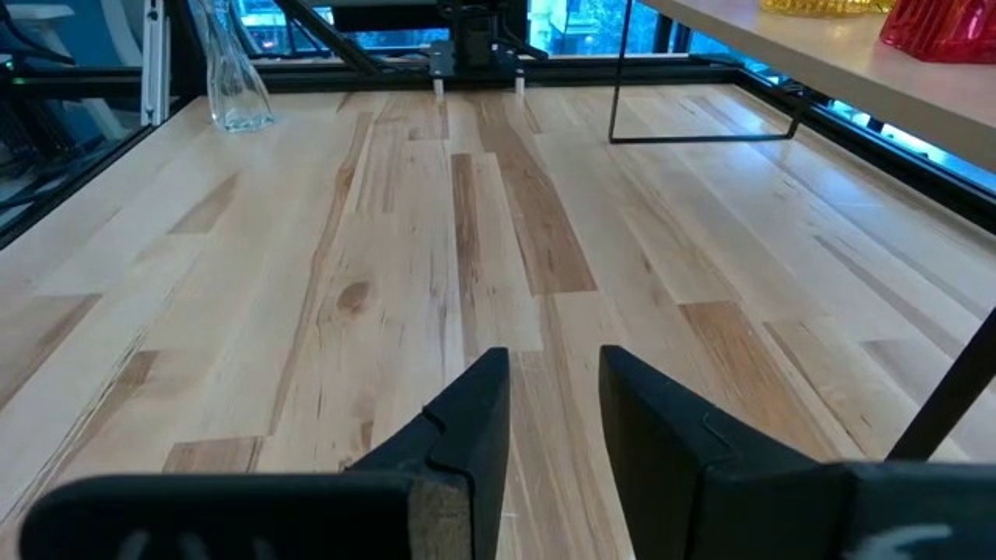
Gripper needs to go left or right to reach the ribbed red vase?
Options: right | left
right
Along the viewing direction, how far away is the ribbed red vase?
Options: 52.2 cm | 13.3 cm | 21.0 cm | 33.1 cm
21.0 cm
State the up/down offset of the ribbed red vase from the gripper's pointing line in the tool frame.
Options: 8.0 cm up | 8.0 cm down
8.0 cm up
